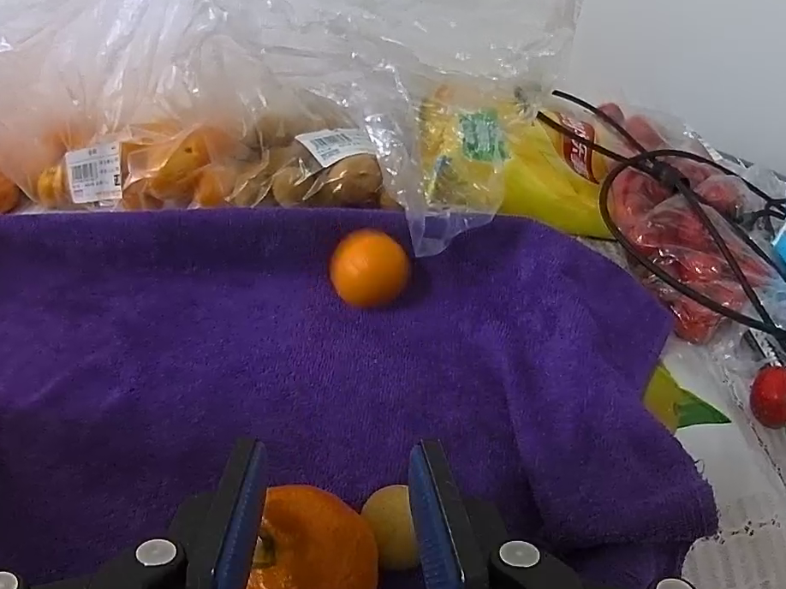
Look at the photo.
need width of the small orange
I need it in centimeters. 3.6 cm.
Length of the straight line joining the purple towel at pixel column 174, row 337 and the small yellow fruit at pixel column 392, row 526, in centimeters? 13.6 cm.
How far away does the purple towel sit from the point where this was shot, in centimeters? 22.8 cm.
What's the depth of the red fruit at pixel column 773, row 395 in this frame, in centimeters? 17.0 cm.
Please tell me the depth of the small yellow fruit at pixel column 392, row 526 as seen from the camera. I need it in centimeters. 13.8 cm.
